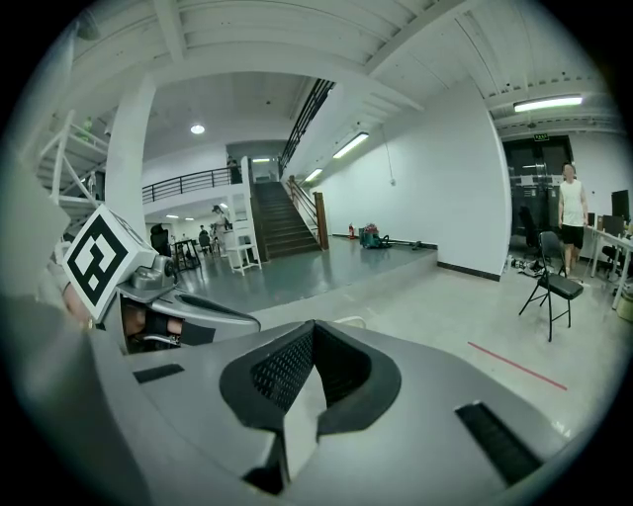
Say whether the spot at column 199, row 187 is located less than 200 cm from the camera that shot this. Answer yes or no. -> No.
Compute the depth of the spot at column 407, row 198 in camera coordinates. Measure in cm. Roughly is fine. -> 237
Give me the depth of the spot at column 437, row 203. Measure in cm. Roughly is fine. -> 189
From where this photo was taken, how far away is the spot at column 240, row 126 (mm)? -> 4771
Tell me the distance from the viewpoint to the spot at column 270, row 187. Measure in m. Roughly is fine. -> 5.43
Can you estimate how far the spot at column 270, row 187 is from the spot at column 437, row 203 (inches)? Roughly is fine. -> 212
